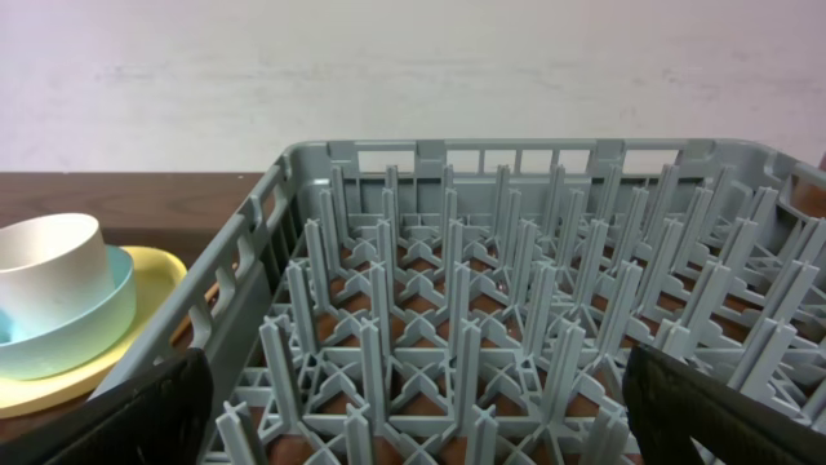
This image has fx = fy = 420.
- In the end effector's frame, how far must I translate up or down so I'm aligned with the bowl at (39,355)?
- Down 12.1 cm
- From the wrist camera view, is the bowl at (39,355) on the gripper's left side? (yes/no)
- Yes
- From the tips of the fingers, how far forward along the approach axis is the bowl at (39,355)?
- 14.5 cm
